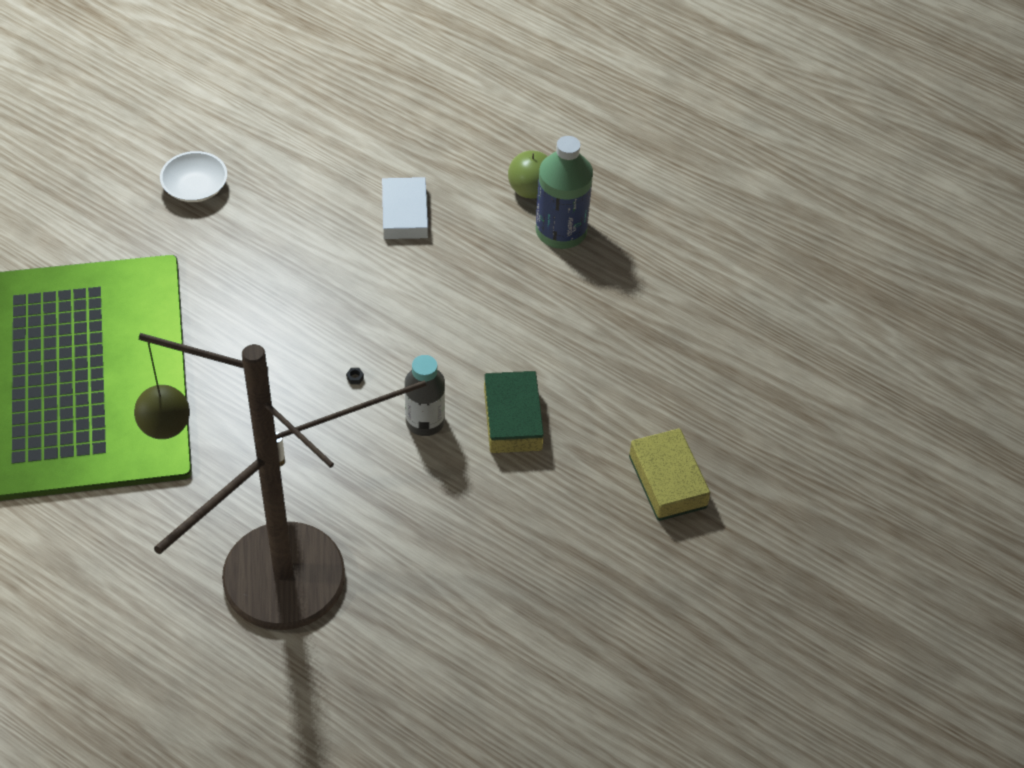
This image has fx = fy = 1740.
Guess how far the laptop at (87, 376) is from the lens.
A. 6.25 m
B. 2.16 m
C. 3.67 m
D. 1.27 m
B
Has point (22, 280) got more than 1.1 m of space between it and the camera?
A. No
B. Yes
B
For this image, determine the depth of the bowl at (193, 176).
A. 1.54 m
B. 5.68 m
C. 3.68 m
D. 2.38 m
D
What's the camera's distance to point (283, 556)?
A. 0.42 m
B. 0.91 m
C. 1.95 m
C
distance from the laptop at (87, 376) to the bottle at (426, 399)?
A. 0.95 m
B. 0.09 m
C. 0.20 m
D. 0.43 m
D
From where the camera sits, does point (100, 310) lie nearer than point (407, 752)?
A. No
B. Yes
A
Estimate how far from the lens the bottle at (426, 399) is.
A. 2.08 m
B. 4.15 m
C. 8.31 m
A
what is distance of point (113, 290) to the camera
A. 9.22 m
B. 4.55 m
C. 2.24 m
C
